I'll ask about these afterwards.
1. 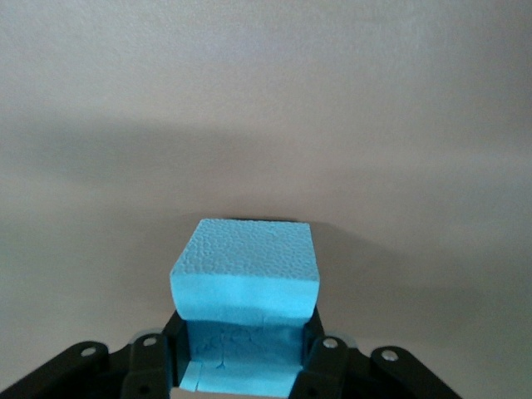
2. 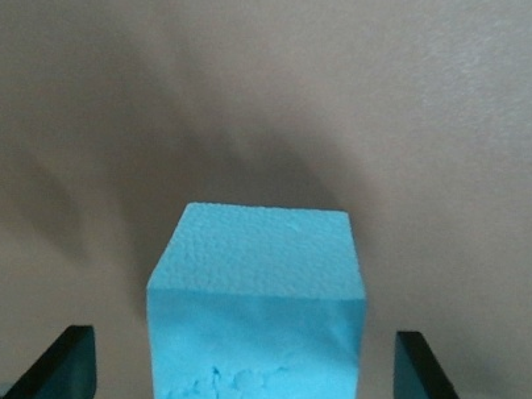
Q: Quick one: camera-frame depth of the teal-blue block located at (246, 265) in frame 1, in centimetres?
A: 13.0
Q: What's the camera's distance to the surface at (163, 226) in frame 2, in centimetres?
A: 19.2
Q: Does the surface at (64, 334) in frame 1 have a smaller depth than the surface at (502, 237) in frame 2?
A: no
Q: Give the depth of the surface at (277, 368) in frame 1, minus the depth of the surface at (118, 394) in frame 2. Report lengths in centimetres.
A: -8.9
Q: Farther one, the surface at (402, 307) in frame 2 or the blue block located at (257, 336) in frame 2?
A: surface at (402, 307) in frame 2
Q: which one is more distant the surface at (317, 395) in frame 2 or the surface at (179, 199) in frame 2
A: surface at (179, 199) in frame 2
